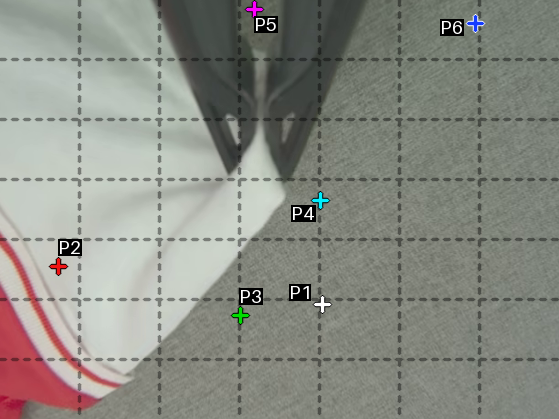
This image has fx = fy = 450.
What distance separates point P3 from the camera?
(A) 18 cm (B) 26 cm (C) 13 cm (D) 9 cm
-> (A) 18 cm
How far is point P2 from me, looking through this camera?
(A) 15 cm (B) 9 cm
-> (A) 15 cm
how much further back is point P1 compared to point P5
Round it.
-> 4 cm
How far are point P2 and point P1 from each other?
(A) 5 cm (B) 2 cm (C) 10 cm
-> (C) 10 cm
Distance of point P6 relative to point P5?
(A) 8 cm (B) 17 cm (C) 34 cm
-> (A) 8 cm
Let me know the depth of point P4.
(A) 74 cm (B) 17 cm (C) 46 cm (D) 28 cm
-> (B) 17 cm
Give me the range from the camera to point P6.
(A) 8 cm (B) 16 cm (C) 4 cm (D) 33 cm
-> (B) 16 cm
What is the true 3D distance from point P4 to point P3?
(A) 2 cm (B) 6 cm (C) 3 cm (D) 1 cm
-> (B) 6 cm
